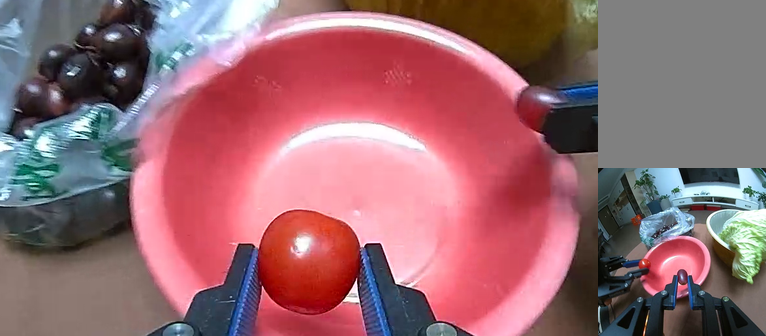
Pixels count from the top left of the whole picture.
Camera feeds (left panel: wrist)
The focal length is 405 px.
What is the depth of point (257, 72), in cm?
21.8
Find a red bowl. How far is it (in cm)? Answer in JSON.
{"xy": [385, 127], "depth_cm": 24.0}
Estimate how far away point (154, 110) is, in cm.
16.7
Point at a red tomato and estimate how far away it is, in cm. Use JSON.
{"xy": [309, 262], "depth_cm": 10.7}
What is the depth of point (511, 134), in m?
0.188
